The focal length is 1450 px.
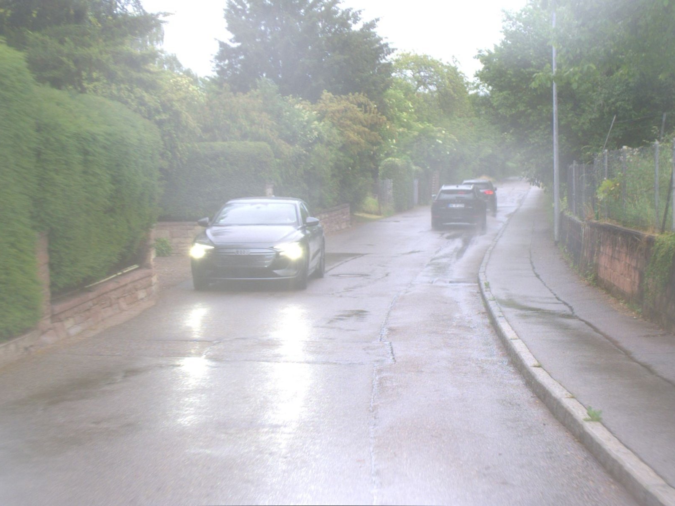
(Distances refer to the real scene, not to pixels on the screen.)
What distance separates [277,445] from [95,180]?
6702mm

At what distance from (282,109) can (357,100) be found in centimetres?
755

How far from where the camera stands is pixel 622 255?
66.5ft

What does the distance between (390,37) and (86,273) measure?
33.2m

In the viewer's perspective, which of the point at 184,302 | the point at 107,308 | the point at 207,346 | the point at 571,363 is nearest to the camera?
the point at 571,363

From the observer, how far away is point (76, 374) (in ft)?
41.6

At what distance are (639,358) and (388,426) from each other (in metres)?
3.74

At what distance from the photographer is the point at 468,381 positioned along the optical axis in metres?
12.9

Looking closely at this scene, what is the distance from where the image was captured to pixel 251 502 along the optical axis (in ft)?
25.1

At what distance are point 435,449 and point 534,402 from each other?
2.43 m

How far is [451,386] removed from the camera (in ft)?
41.0

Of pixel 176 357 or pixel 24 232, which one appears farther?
pixel 176 357

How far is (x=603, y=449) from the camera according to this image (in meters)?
8.95

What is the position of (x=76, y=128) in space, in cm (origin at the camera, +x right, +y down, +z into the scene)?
(-264, -125, 1456)

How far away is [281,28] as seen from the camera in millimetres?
46690

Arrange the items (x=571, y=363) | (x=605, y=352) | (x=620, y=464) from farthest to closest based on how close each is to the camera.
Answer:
(x=605, y=352) → (x=571, y=363) → (x=620, y=464)

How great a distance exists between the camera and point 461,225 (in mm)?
47707

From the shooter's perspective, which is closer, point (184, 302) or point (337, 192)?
point (184, 302)

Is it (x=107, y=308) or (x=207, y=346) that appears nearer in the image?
(x=207, y=346)

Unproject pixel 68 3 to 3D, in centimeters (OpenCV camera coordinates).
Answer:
(-434, -401, 2330)

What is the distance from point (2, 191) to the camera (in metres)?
12.5

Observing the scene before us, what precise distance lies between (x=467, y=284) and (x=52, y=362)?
40.3 ft

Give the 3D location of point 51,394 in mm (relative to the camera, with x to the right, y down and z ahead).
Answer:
(-2313, 1135, 11662)
